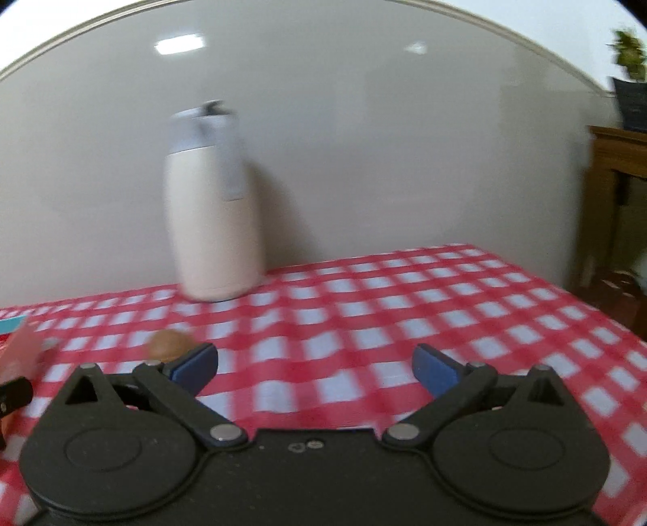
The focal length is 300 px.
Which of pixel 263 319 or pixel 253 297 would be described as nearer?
pixel 263 319

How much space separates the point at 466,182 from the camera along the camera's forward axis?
1.817 feet

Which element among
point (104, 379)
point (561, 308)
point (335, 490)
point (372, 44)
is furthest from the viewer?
point (372, 44)

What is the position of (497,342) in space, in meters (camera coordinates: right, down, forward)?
(0.187, 0.070, 0.264)

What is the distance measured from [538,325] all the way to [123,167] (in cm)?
65.1

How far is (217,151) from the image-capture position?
0.978ft

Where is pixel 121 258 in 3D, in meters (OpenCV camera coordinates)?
(-0.356, -0.030, 0.467)

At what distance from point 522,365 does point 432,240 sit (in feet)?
1.27

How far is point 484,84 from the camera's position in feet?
1.58

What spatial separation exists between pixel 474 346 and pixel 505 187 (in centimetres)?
50.1

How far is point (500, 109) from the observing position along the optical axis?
0.51m

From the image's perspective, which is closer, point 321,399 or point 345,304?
point 321,399

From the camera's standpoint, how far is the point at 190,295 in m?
0.40

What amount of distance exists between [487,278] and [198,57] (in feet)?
1.92

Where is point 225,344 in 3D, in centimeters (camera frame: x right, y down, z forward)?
(-9.6, 7.4, 30.4)

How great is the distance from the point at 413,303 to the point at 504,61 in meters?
0.64

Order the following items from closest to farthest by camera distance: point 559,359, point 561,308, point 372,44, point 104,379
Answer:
point 104,379 < point 559,359 < point 561,308 < point 372,44

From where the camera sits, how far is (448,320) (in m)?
0.32

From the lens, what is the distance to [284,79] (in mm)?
424

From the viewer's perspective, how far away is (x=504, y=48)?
1.494 feet

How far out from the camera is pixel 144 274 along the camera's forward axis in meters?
0.49

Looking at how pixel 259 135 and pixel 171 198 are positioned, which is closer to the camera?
pixel 171 198

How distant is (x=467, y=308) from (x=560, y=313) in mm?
136
